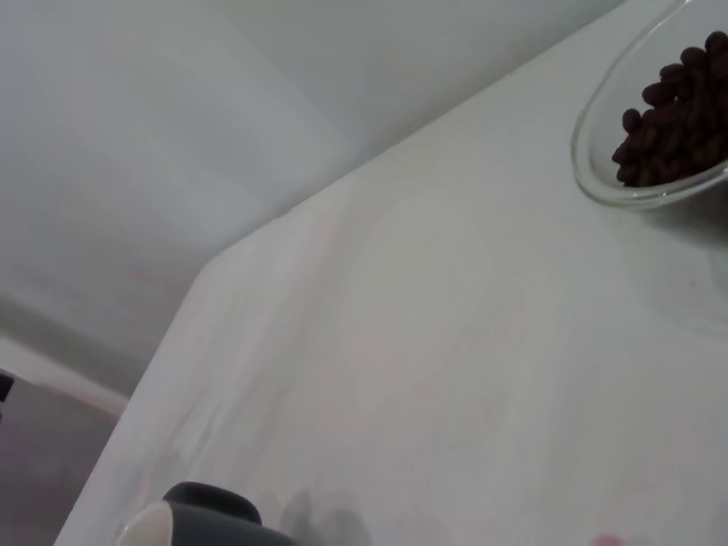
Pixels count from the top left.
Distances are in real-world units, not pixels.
(1) What's the spatial distance between the spot at pixel (642, 438) and the spot at pixel (340, 117)? Tell me briefly.
Solution: Just about 43.8 centimetres.
(2) How far does the spot at pixel (509, 189) lie from the point of view of this shot? Tell me briefly.
Solution: About 40.5 centimetres from the camera.
(3) Say how far the spot at pixel (120, 81) is from the spot at pixel (291, 83). Tell me briefly.
Solution: They're about 17.2 centimetres apart.
(4) How far do you reckon the spot at pixel (509, 189) is from the spot at pixel (700, 291)? Tell me briefly.
Solution: About 16.4 centimetres.
(5) am i right that the spot at pixel (642, 438) is further from camera than the spot at pixel (340, 117)
(Y/N)
Solution: N
(6) Tell me the distance from the viewpoint to the spot at pixel (291, 83). Tell me briefly.
Solution: Its depth is about 59.3 centimetres.
